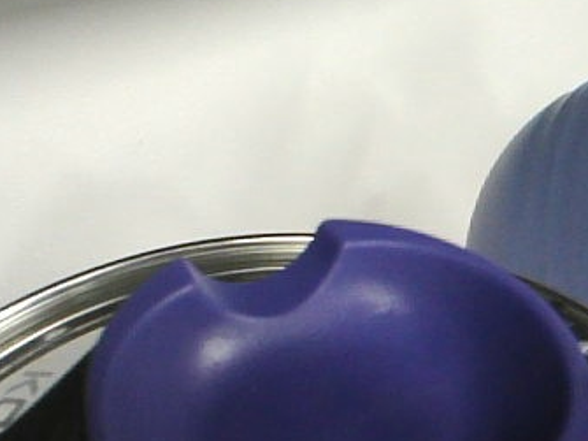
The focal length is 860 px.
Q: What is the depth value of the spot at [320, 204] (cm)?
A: 50.6
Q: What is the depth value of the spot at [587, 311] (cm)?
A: 18.2
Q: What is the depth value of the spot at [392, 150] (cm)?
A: 53.4
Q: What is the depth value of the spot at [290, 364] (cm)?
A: 10.7
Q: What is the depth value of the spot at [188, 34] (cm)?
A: 39.4
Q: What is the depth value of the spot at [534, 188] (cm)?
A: 23.5
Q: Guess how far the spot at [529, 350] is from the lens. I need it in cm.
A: 10.7
